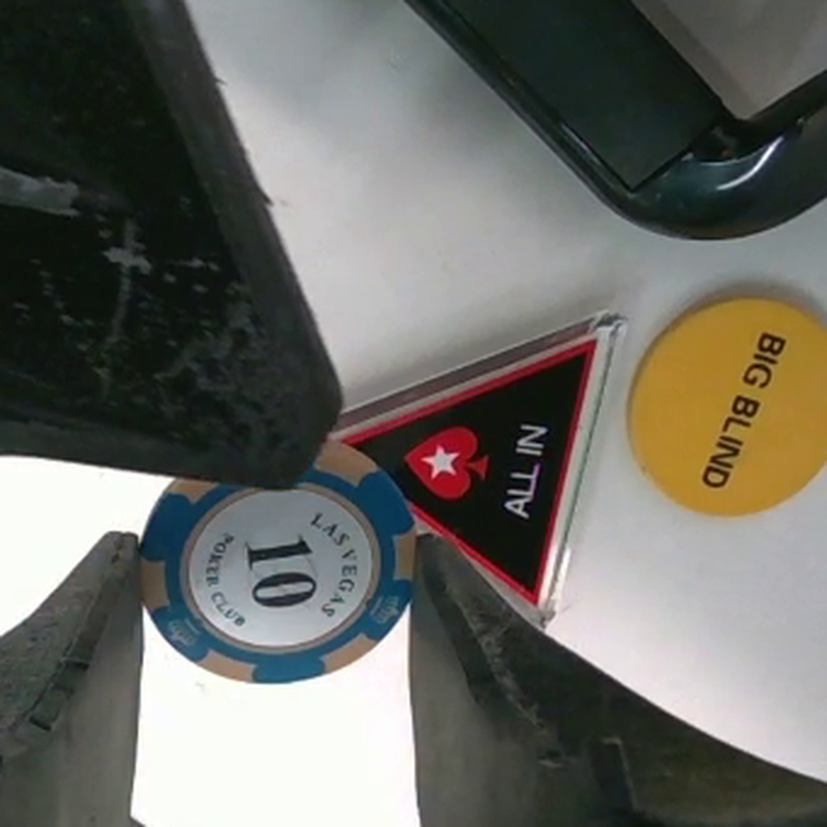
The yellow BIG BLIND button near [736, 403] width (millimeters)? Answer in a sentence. The span of the yellow BIG BLIND button near [736, 403] from edge to edge is 47 mm.
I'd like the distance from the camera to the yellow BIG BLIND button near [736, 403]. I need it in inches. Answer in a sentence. The distance between the lens and the yellow BIG BLIND button near [736, 403] is 8.7 in.
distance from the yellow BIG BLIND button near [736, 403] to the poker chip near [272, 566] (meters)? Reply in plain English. Straight-line distance, the yellow BIG BLIND button near [736, 403] to the poker chip near [272, 566]: 0.124 m.
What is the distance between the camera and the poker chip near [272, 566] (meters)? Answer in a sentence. Seen from the camera, the poker chip near [272, 566] lies at a depth of 0.146 m.
